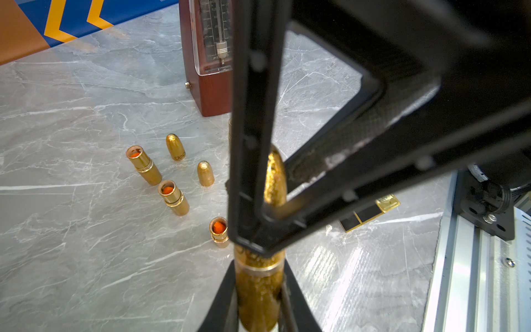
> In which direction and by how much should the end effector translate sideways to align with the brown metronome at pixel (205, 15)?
Left 0.066 m.
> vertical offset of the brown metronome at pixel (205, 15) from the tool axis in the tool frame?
Up 0.135 m.
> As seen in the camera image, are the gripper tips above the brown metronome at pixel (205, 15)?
No.
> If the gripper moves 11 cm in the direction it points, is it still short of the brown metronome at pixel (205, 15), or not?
Yes.
